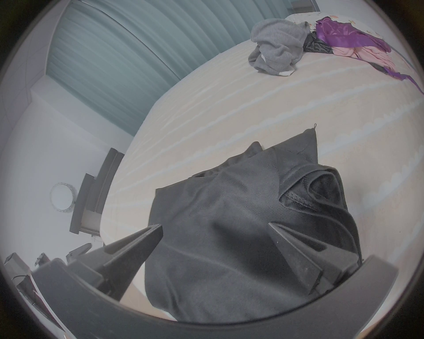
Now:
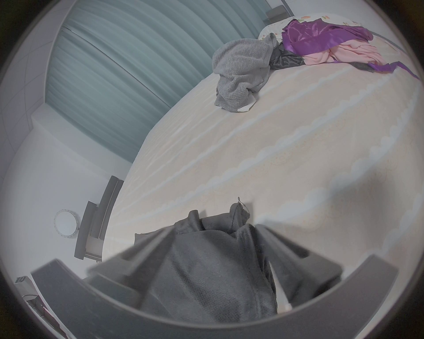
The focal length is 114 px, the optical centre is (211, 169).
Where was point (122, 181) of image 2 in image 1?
[121, 153]
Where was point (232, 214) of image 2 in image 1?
[305, 136]
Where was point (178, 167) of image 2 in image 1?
[213, 117]
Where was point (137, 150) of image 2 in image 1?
[140, 122]
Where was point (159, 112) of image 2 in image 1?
[167, 84]
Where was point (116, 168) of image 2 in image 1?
[117, 140]
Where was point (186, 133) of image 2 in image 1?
[216, 92]
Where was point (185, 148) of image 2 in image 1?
[219, 102]
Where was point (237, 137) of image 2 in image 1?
[284, 91]
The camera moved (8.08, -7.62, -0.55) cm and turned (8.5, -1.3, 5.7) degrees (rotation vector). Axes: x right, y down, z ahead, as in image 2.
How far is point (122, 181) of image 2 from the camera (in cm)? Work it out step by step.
Same point in image 1: (121, 153)
Lens distortion: too large to triangulate
Depth by eye ≈ 193.9 cm
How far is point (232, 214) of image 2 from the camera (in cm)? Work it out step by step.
Same point in image 1: (305, 136)
Lens distortion: too large to triangulate
Depth by eye ≈ 10.9 cm
